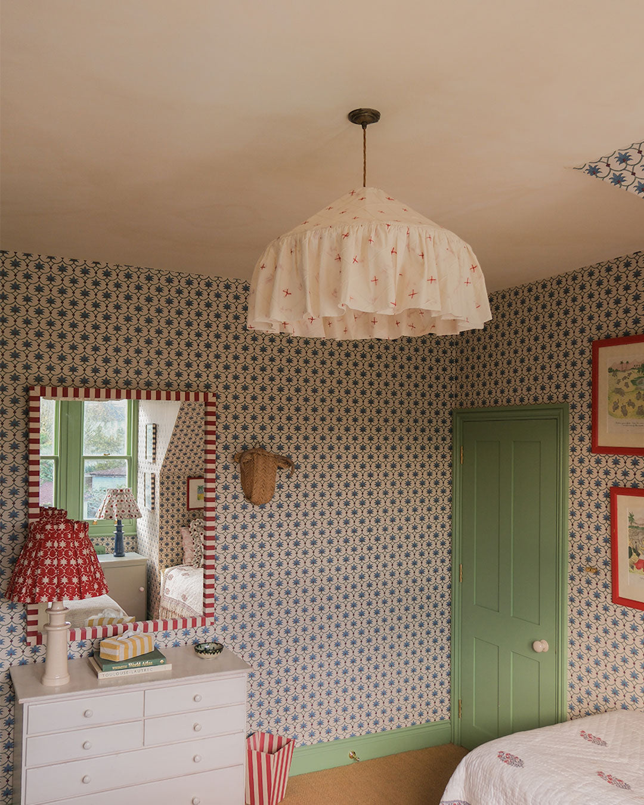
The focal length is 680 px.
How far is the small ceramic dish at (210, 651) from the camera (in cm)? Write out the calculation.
Edges: (194, 648), (223, 646)
True size ≈ 14.4 cm
Apparent size = √((223 - 194)² + (648 - 646)²) = 29 px
Depth = focal length × true size / apparent size = 680 × 14.4 / 29 = 337.7 cm
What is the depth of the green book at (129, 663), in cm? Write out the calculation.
Edges: (95, 661), (166, 658)
True size ≈ 31.3 cm
Apparent size = √((166 - 95)² + (661 - 658)²) = 71 px
Depth = focal length × true size / apparent size = 680 × 31.3 / 71 = 299.8 cm
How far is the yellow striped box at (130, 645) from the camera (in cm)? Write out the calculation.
Edges: (99, 652), (154, 642)
True size ≈ 25.1 cm
Apparent size = √((154 - 99)² + (652 - 642)²) = 56 px
Depth = focal length × true size / apparent size = 680 × 25.1 / 56 = 304.8 cm
